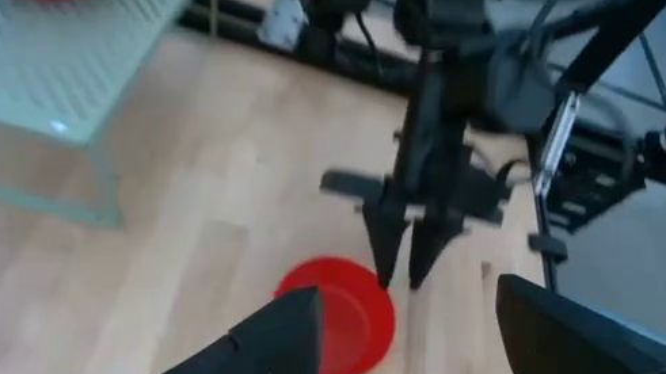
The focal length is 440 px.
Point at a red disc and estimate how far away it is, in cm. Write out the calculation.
Location: (357, 304)
Edge pixels: (312, 259), (373, 367)
Span in the image = sqrt((373 - 312)**2 + (367 - 259)**2) = 124 px
True span ~ 12.3 cm
Depth = focal length * true span / span in the image = 440 * 12.3 / 124 = 43.6 cm
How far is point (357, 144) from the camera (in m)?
0.584
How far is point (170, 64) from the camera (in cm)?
55.7
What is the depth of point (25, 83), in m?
0.330
